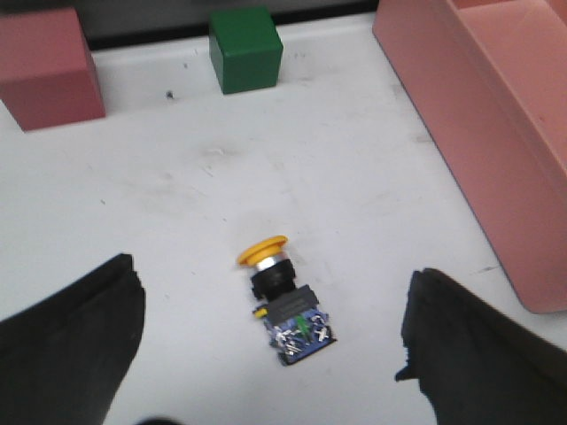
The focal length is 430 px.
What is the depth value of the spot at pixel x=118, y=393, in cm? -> Approximately 26.0 centimetres.
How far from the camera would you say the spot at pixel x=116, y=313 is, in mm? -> 93 millimetres or so.
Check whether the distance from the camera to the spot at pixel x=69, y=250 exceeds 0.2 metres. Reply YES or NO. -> YES
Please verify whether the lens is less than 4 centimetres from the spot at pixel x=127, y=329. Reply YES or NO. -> NO
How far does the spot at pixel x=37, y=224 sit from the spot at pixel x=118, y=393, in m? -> ~0.126 metres
